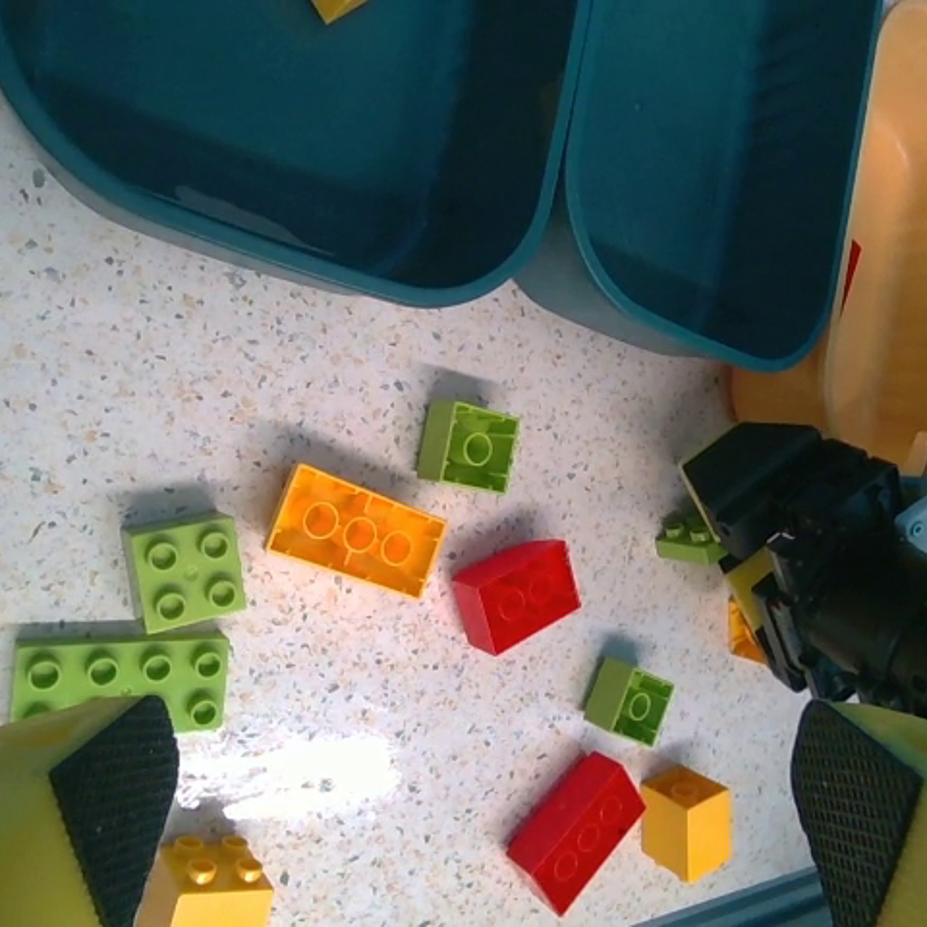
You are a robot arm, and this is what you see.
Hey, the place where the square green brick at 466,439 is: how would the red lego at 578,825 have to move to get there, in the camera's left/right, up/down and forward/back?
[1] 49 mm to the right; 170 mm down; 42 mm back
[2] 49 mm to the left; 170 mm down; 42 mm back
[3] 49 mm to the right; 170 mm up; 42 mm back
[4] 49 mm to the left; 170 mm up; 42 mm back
4
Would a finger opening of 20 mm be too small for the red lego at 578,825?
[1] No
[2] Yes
2
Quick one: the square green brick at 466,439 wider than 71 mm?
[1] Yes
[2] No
2
